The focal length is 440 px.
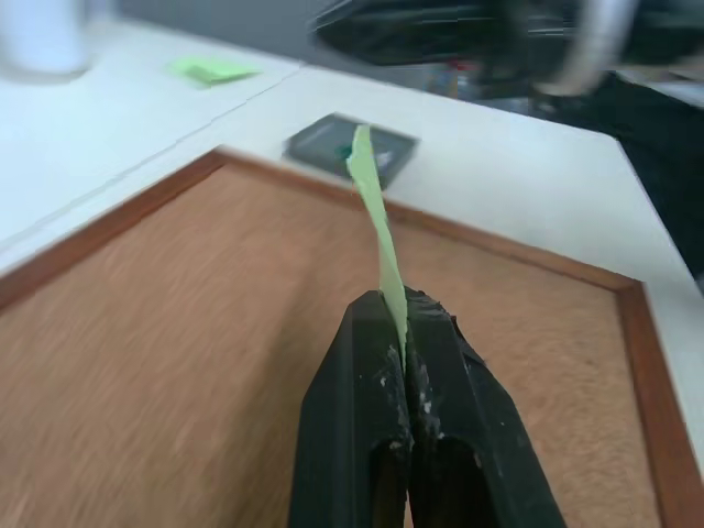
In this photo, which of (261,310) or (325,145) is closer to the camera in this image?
(261,310)

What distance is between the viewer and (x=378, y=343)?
0.228ft

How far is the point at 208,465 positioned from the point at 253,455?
14 mm

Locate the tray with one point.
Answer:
(350, 145)

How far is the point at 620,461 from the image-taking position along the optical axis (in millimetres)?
161

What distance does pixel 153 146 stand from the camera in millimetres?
337

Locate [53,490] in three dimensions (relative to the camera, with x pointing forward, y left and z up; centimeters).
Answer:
(12.7, 8.8, -6.6)

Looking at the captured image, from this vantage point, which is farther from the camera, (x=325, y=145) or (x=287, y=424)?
(x=325, y=145)

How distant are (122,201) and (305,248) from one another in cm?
12.7

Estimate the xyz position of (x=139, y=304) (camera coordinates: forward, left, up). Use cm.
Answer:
(18.9, 9.3, -1.6)

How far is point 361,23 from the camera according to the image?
7.20 inches

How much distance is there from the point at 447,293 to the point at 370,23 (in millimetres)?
132

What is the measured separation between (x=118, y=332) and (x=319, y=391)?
0.469ft

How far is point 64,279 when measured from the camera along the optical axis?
19.4 cm

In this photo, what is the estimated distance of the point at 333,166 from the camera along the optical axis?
33.4cm

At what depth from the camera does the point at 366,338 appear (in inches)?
2.79

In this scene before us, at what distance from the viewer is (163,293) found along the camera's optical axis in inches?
7.73

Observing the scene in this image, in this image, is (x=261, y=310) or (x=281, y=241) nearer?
(x=261, y=310)
